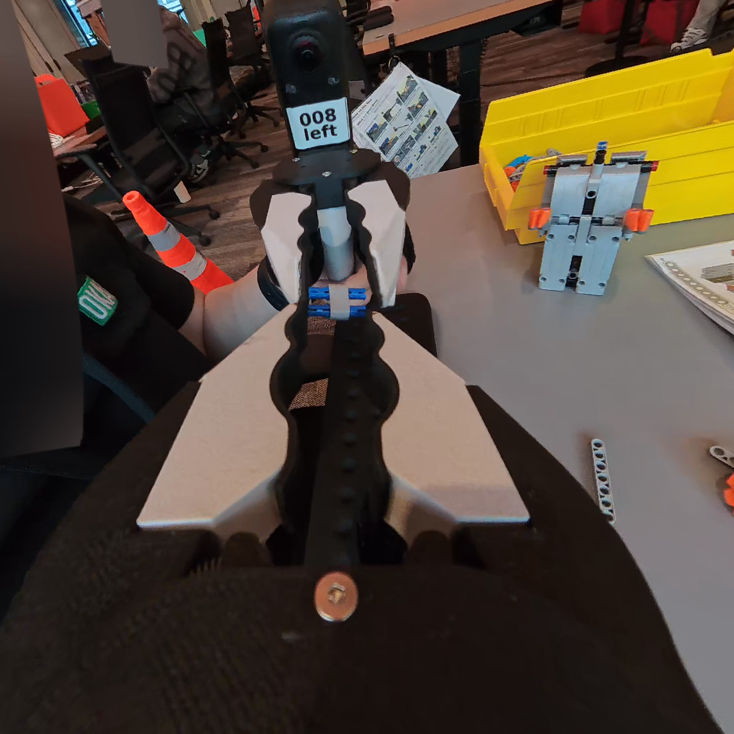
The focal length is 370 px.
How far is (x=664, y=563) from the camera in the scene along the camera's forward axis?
226mm

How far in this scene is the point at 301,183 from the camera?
0.218 metres

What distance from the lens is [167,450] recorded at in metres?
0.075

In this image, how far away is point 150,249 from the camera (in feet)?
7.435

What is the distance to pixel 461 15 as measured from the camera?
1.185 metres

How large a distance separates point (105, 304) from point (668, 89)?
67.7 cm

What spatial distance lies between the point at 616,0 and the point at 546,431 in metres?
4.772

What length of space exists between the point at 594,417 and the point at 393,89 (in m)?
1.458

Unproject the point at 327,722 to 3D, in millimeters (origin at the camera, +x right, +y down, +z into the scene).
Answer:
(-5, 38, 43)

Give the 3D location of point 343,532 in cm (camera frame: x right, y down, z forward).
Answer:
(-1.7, 10.6, 24.7)

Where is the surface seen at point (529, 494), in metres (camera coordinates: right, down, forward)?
(0.029, 0.023, 0.072)

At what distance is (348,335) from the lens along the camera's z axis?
369 millimetres

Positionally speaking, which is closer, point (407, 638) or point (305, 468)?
point (407, 638)

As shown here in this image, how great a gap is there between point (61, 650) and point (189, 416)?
0.043 m

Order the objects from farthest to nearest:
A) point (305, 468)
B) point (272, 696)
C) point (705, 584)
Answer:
point (305, 468) → point (705, 584) → point (272, 696)

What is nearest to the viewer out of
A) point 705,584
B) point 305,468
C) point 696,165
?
point 705,584

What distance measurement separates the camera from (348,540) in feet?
0.797

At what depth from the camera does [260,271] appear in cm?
36.0

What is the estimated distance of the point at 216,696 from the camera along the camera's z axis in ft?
0.143

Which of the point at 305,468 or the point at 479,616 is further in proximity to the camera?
the point at 305,468

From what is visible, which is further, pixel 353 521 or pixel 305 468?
pixel 305 468

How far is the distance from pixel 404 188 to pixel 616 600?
0.654ft

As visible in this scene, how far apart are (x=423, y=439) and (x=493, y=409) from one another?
0.81 inches
